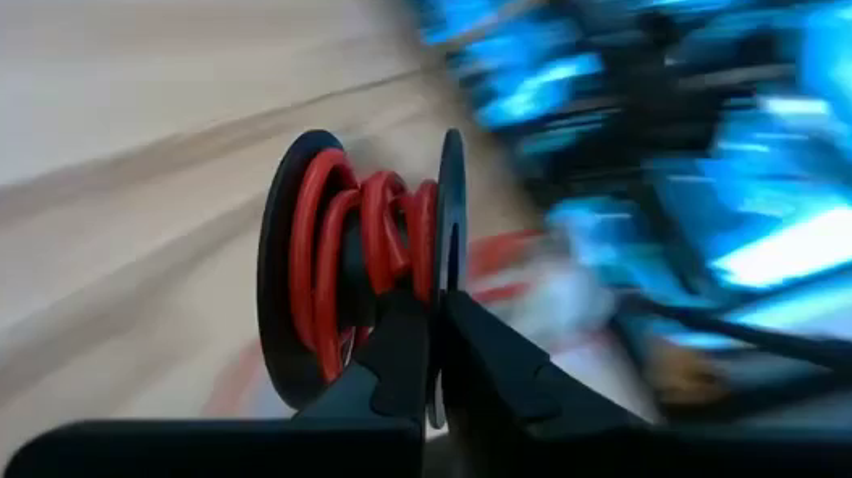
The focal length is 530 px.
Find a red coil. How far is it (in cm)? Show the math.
Position in the image: (380, 197)
Opposite edges: (290, 263), (432, 270)
Span in pixels = √((432 − 290)² + (270 − 263)²) = 142 px
Real span ≈ 2.9 cm
Depth = focal length × real span / span in pixels = 530 × 2.9 / 142 = 10.8 cm
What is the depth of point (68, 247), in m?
0.198
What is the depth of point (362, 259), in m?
0.108
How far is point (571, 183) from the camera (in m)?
0.729
